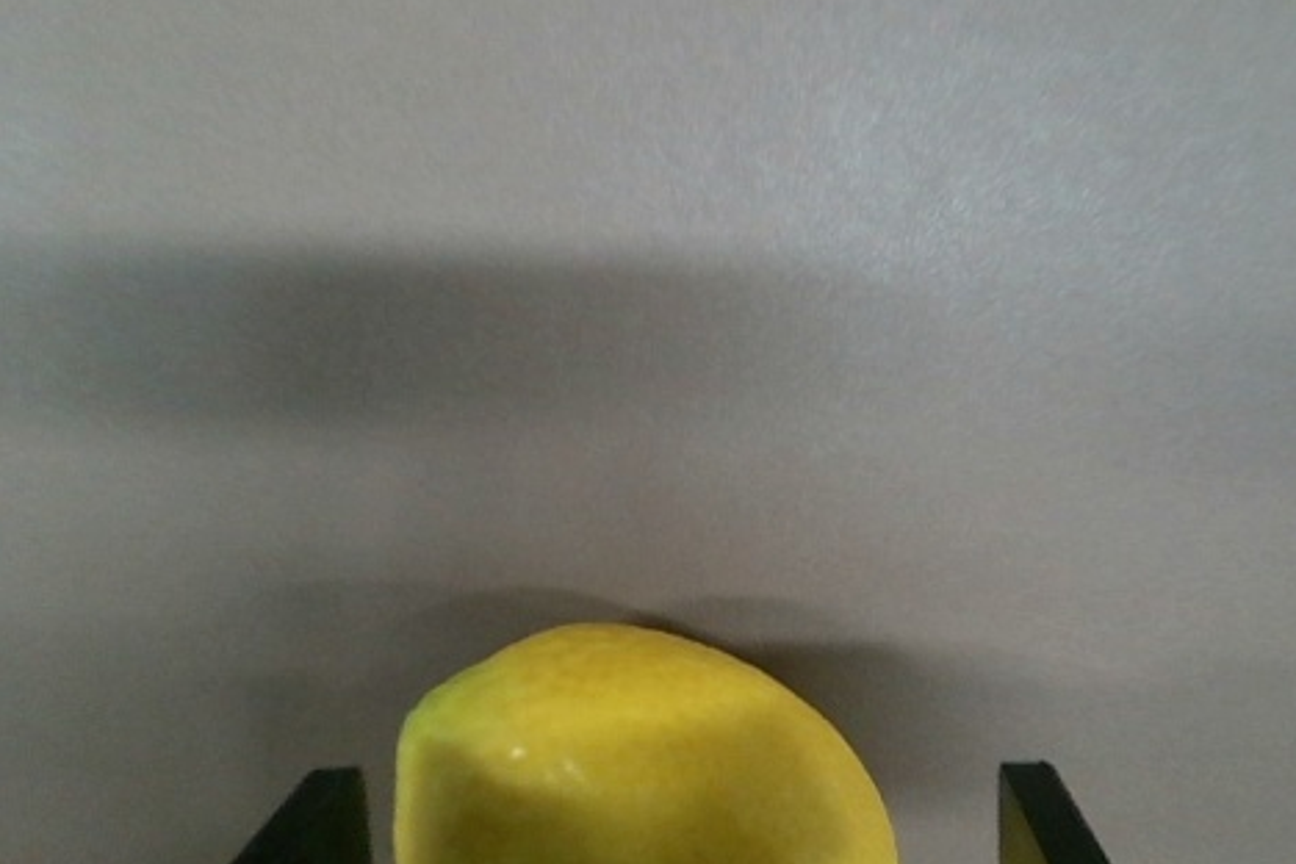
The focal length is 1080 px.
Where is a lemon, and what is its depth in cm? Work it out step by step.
Location: (649, 851)
Opposite edges: (394, 837), (893, 837)
Size in the image = 893 - 394 = 499 px
Physical size: about 7.8 cm
Distance = focal length * physical size / size in the image = 1080 * 7.8 / 499 = 16.9 cm
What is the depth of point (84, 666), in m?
0.20
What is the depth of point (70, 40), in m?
0.18
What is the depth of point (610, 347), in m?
0.20
